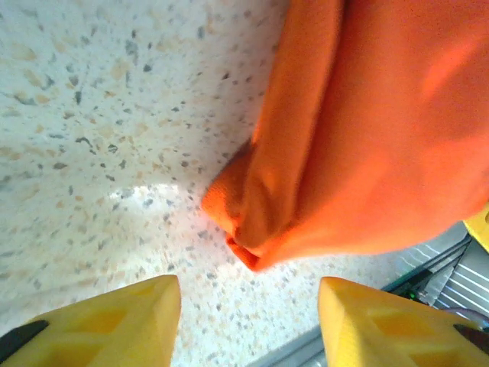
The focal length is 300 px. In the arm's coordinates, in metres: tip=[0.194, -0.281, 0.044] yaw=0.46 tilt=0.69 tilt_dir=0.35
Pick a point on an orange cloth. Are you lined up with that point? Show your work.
Orange cloth: pixel (344, 160)
Where the gripper would land if lowered vertically: (192, 235)
Error right in the image ≈ 0.051 m
Error up in the image ≈ 0.027 m
Image right, in the arm's axes = (cos(yaw), sin(yaw)) = (cos(0.46), sin(0.46)) = (0.896, 0.444)
Image up, in the arm's axes = (-sin(yaw), cos(yaw)) = (-0.444, 0.896)
Move = error right × image right + error up × image up = 0.051 × (0.896, 0.444) + 0.027 × (-0.444, 0.896) = (0.034, 0.047) m
Target = tip + move = (0.194, -0.281) + (0.034, 0.047) = (0.228, -0.234) m
Distance to move = √(0.034² + 0.047²) = 0.058 m
Lined up (within 0.02 m)? 0.058 ≥ 0.02, so no
